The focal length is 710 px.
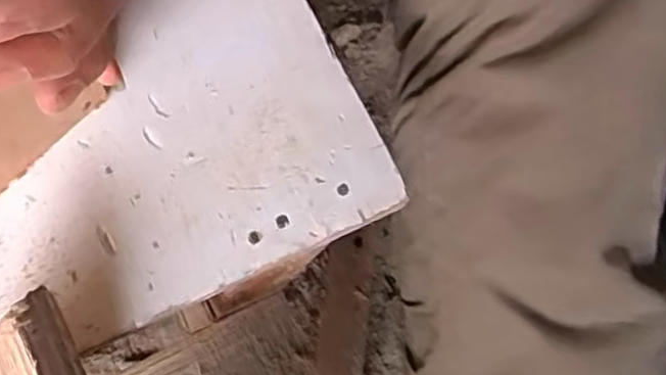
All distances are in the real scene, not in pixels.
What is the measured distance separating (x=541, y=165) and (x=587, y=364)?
9.5cm

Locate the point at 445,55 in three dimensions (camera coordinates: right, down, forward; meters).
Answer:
(0.048, -0.059, 0.334)

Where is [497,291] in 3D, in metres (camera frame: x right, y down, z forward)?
(0.072, 0.047, 0.341)

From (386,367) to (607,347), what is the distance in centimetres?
18.7

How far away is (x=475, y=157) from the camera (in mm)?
327

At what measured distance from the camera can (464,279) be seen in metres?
0.35

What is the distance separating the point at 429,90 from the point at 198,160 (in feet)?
0.39

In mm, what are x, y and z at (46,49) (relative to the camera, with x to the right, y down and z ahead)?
(-75, -36, 177)

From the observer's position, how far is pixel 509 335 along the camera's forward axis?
0.34 m

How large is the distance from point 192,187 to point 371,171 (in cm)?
6.8

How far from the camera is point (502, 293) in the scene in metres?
0.34

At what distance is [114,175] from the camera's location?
0.857 feet

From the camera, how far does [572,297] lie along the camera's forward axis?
1.085ft

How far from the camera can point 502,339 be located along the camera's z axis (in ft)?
1.14

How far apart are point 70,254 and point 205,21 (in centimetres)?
10.6

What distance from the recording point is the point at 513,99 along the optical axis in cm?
31.6

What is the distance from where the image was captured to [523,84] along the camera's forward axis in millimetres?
313

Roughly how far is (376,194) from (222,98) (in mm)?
69
